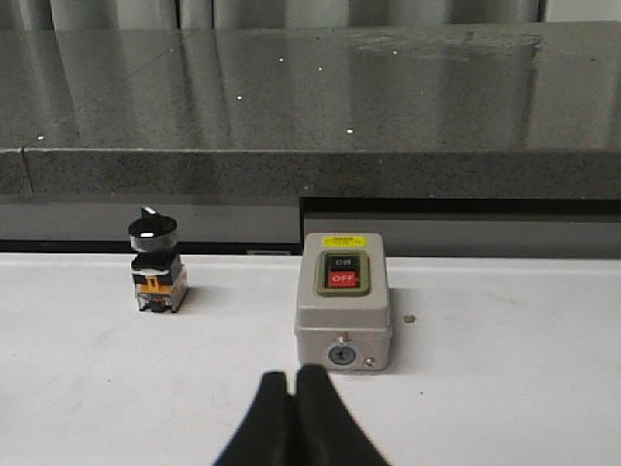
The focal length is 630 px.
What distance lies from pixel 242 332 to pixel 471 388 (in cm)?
15.6

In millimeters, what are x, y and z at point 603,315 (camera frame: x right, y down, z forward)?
(205, 58, 449)

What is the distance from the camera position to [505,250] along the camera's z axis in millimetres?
525

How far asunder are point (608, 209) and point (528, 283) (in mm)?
91

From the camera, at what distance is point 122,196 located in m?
0.52

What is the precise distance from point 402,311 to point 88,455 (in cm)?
23.1

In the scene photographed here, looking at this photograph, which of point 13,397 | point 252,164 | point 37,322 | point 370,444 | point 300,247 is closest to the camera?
point 370,444

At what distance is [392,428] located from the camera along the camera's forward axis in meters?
0.35

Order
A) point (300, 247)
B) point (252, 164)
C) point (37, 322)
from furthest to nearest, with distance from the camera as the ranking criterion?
point (300, 247), point (252, 164), point (37, 322)

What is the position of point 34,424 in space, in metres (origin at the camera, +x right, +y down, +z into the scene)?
(-0.159, 0.110, 0.357)

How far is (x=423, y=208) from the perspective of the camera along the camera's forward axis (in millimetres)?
517

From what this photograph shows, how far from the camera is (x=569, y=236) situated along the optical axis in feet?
1.69

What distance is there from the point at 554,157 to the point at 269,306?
237mm

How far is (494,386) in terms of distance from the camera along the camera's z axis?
0.38m

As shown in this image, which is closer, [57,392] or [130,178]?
[57,392]

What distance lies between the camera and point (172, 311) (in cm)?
45.7

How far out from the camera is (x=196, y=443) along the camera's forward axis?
1.126ft

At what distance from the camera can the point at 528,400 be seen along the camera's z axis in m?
0.37

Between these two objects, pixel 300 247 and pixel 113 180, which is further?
pixel 300 247

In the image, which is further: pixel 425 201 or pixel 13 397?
pixel 425 201

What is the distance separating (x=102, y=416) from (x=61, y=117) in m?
0.32

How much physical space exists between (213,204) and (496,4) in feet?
2.39

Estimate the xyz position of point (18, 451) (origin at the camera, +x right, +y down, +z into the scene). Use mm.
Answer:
(-160, 120, 339)
